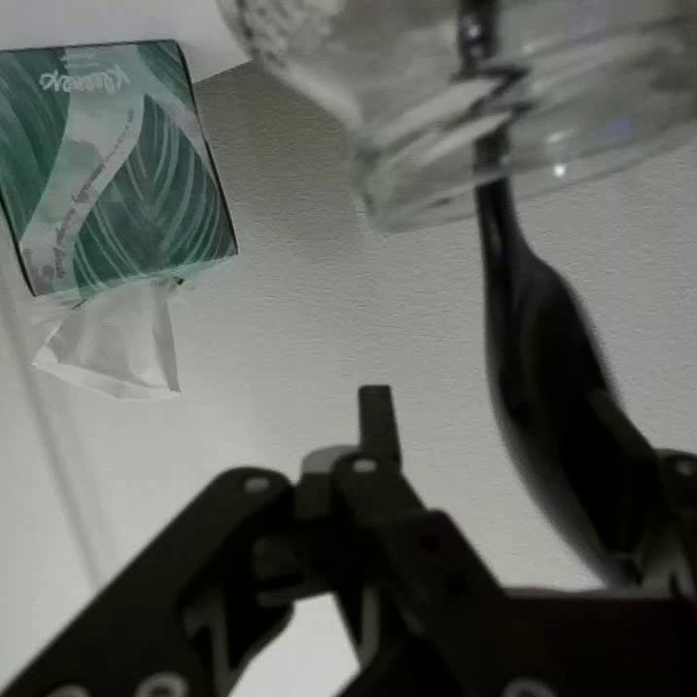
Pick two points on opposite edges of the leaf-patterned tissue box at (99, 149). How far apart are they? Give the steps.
True span ≈ 12.5 cm
Opposite edges: (75, 46), (130, 280)
Apparent span = √((130 - 75)² + (280 - 46)²) = 240 px
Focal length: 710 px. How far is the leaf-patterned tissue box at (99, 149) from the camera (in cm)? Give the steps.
Depth = focal length × true span / apparent span = 710 × 12.5 / 240 = 37.0 cm
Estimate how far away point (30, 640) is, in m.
0.80
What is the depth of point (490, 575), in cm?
9.0
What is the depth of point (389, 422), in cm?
14.7
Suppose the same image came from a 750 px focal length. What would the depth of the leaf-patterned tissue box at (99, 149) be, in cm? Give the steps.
Depth = focal length × true span / apparent span = 750 × 12.5 / 240 = 39.1 cm
